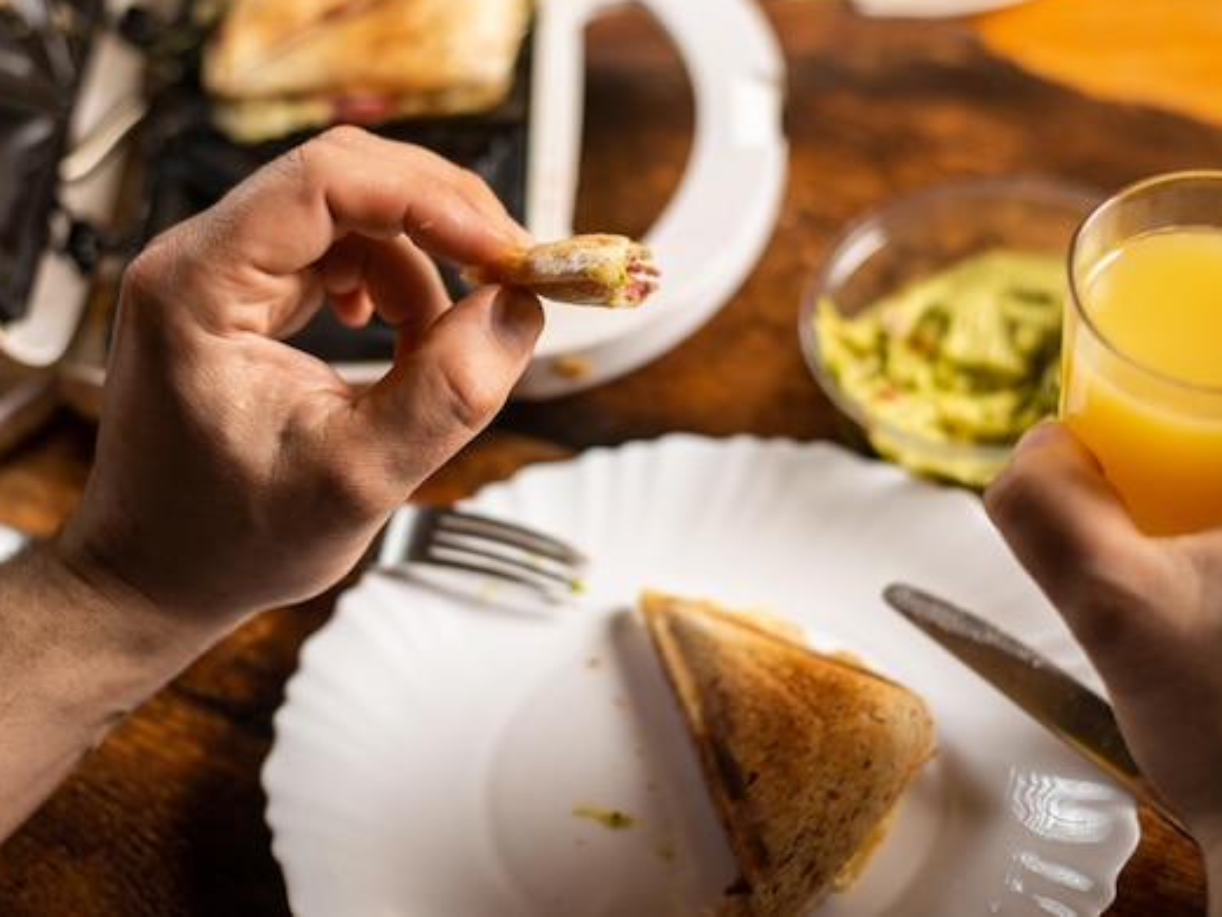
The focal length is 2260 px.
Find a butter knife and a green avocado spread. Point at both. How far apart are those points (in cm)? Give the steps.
Butter knife: at (1033, 688), depth ≈ 61.2 cm
Green avocado spread: at (955, 355), depth ≈ 71.1 cm
Offset in the image plane ≈ 9.4 cm
Depth offset = 71.1 − 61.2 = 9.9 cm
Total distance = √(offset in the image plane² + depth offset²) = √(9.4² + 9.9²) = 13.7 cm
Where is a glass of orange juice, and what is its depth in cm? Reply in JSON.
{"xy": [1216, 345], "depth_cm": 56.0}
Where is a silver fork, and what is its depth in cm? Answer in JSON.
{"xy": [479, 547], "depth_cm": 66.3}
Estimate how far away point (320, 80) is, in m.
0.83
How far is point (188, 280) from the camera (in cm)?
55.4
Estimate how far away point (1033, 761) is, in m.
0.60
